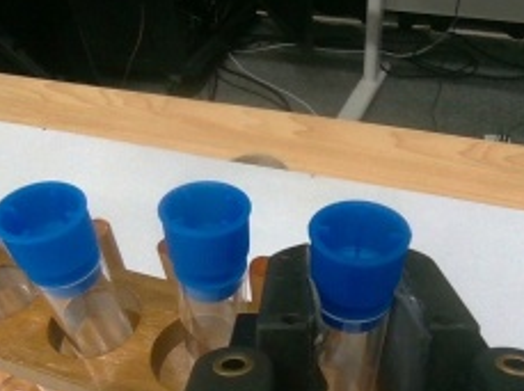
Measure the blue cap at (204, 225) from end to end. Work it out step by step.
True size ≈ 2.0 cm
Edges: (204, 181), (204, 300)
Size in pixels = 300 - 181 = 119 px
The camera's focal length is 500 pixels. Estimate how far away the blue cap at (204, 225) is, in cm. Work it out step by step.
Distance from the camera = focal length · true size / size in pixels = 500 · 2.0 / 119 = 8.4 cm
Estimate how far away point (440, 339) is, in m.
0.071
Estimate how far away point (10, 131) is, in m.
0.352
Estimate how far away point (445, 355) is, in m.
0.072
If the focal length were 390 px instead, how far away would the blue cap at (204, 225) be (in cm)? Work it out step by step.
Distance from the camera = focal length · true size / size in pixels = 390 · 2.0 / 119 = 6.6 cm
